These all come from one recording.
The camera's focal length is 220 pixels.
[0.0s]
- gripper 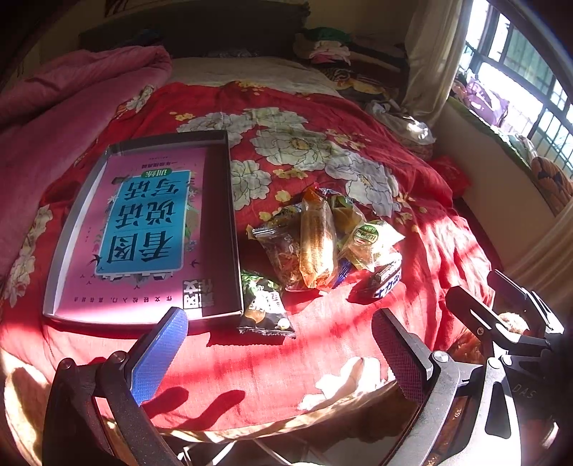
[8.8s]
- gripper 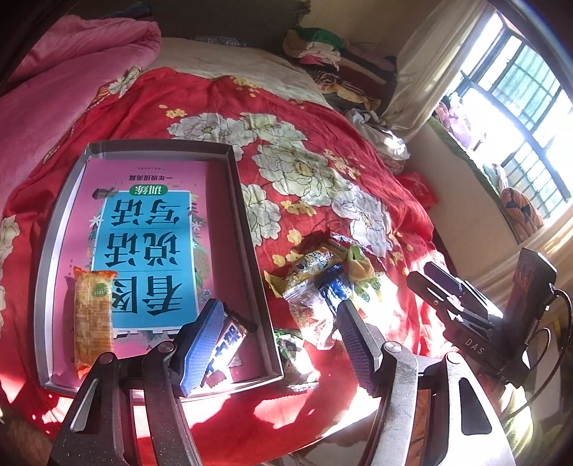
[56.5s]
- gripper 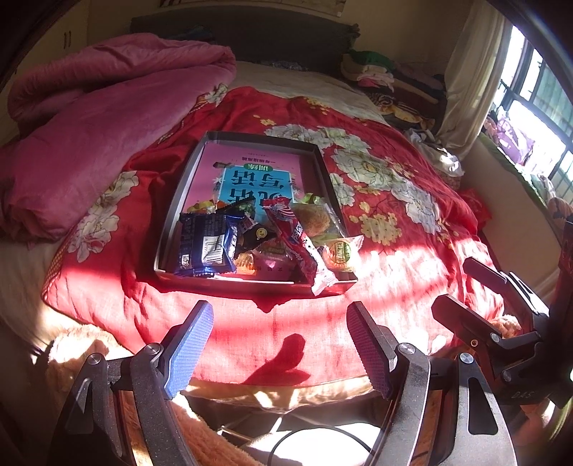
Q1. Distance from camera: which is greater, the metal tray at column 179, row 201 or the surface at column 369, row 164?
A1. the surface at column 369, row 164

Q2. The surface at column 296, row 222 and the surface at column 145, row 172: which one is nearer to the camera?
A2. The surface at column 296, row 222, by the look of it.

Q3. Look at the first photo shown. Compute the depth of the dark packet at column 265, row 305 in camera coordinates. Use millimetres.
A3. Close to 184 mm.

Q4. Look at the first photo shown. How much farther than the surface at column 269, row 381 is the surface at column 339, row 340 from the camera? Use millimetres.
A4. 27 mm behind.

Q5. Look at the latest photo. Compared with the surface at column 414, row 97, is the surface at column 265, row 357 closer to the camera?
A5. yes

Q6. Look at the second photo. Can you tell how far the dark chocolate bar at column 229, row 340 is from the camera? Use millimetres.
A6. It's 171 mm away.

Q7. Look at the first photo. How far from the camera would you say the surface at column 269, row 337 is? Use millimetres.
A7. I'd say 189 mm.

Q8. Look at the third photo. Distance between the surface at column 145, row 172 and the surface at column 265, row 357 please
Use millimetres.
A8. It comes to 345 mm.

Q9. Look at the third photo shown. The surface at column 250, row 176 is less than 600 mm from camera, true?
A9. yes

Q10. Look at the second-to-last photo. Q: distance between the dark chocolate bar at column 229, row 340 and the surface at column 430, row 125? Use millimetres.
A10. About 1929 mm, straight-line.

